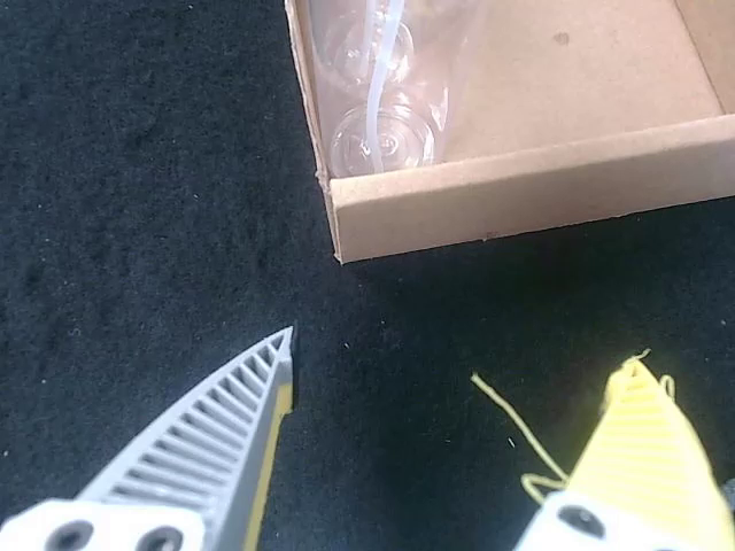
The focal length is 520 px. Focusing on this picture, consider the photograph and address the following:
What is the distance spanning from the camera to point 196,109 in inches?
8.14

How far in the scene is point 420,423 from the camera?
16.5cm

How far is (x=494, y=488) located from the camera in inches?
6.24

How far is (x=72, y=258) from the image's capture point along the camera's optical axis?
0.18m

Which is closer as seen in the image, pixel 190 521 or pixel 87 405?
pixel 190 521

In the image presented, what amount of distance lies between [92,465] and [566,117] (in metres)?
0.21

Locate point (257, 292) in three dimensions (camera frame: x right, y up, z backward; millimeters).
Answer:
(-34, -8, -181)

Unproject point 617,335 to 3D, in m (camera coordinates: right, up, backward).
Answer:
(0.087, -0.022, -0.173)

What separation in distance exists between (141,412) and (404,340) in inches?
3.46

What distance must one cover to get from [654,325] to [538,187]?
2.71 inches

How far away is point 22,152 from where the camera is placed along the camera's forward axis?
20.0 centimetres

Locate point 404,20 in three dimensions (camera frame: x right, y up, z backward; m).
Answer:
(0.021, 0.104, -0.220)

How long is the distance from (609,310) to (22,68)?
0.800ft

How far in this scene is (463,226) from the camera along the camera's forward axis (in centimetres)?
16.9

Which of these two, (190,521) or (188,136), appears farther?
(188,136)

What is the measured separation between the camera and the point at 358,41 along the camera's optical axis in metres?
0.21

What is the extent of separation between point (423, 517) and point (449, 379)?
0.137 ft

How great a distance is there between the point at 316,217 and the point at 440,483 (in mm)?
98

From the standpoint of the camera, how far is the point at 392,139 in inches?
7.91

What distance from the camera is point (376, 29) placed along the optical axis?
0.21 meters
